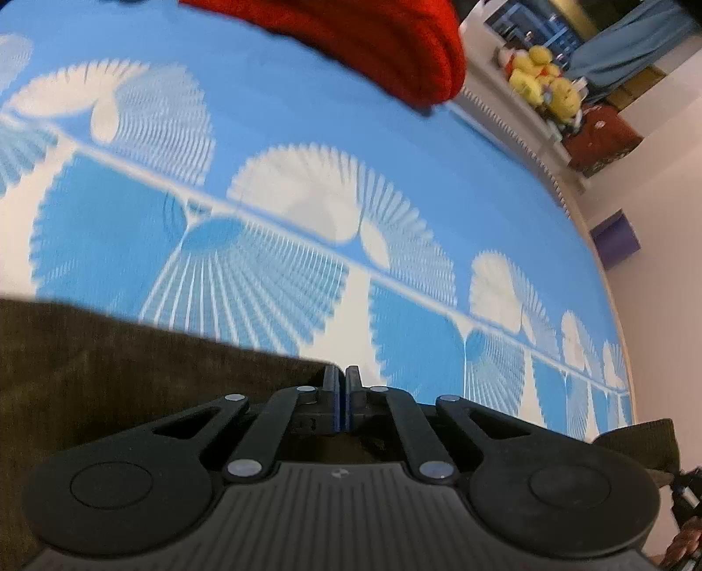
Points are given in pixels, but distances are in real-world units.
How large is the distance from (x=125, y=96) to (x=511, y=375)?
0.600 metres

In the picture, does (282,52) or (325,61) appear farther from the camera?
(325,61)

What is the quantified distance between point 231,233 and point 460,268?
1.019 feet

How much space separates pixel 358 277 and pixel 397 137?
32.9 cm

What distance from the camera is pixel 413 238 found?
0.403 m

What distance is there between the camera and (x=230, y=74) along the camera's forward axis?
0.357m

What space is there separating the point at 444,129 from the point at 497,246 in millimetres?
338

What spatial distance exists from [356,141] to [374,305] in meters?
0.264

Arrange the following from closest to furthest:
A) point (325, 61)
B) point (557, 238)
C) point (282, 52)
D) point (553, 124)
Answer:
1. point (282, 52)
2. point (325, 61)
3. point (557, 238)
4. point (553, 124)

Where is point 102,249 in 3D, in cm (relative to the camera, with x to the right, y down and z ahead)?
(-18.2, -3.4, 19.4)

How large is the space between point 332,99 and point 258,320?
40.0 cm

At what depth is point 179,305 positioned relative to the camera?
0.708 feet

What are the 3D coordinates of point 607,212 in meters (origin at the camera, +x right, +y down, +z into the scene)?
(1.172, -0.365, 1.060)

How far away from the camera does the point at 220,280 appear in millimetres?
242

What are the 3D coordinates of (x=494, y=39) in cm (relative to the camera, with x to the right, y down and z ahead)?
(83.8, -141.1, 124.1)

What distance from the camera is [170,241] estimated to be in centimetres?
23.1

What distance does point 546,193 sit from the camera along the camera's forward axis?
40.09 inches

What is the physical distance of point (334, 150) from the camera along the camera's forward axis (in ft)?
1.304

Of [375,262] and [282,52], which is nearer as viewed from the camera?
[375,262]

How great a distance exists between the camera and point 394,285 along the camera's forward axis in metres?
0.346

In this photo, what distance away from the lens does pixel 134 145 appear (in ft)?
0.787

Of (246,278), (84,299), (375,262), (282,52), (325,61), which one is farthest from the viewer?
(325,61)

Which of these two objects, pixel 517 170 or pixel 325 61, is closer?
pixel 325 61
